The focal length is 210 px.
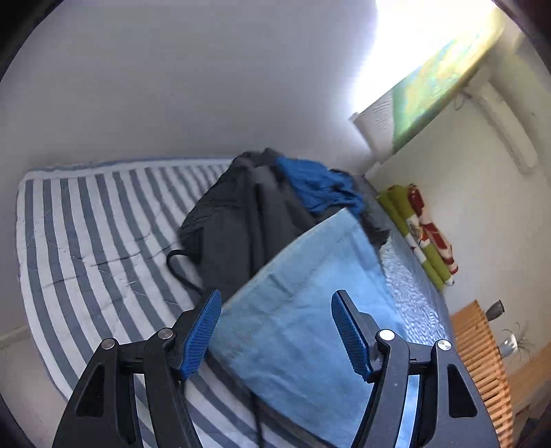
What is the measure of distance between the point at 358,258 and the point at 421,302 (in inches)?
22.40

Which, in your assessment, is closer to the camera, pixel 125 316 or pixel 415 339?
pixel 125 316

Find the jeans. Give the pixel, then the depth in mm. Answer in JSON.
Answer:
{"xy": [310, 310], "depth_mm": 151}

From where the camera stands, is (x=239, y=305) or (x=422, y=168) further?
(x=422, y=168)

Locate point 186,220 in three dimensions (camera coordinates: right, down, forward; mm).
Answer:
(-88, -11, 197)

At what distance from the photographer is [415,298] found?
1.819 feet

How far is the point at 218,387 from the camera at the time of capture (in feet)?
0.39

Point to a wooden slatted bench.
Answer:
[479, 352]

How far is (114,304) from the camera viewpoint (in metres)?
0.11

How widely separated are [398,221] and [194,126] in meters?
1.40

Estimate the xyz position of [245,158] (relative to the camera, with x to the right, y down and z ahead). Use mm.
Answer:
(-38, -92, 256)

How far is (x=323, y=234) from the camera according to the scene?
0.22 metres

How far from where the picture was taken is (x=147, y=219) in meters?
0.17

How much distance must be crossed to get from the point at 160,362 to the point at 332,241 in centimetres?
20.0

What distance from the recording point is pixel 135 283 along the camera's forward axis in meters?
0.13

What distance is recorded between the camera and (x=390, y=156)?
1491mm

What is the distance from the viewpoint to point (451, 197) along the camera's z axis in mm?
1261

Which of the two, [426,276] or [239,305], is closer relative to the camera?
[239,305]

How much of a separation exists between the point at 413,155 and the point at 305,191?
1.65 meters
